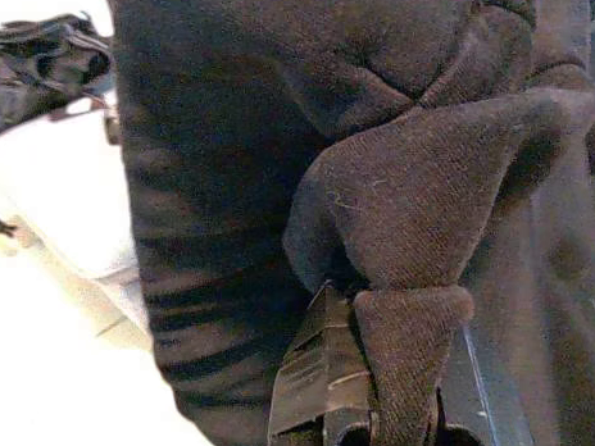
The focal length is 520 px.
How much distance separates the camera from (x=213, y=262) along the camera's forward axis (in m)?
0.130

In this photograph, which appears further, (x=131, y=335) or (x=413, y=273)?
(x=131, y=335)

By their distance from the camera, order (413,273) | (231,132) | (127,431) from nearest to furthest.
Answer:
(413,273) < (231,132) < (127,431)

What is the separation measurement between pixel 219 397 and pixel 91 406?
0.833m

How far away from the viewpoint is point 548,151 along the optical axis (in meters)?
0.077

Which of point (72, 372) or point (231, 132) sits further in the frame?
point (72, 372)

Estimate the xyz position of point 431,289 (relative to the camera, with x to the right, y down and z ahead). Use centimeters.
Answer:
(1.9, 0.9, 7.3)

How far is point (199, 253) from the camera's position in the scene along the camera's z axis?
12.9cm

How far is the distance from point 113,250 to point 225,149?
23.28 inches

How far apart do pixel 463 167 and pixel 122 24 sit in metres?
0.070

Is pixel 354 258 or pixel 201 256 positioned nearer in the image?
pixel 354 258

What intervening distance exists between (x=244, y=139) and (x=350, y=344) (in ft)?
0.170

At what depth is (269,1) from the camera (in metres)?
0.082

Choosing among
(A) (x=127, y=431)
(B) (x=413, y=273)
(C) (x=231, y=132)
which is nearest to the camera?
(B) (x=413, y=273)

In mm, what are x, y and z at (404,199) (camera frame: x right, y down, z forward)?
(15, -3, 74)

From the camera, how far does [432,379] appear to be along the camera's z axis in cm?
6.7

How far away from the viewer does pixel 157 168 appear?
0.120 m

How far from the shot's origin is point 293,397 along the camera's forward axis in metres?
0.074

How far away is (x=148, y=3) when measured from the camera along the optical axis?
0.302ft

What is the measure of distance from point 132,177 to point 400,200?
0.074 m

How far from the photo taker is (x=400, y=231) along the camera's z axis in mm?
75

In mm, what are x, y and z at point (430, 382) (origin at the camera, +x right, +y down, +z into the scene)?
(17, 21, 67)
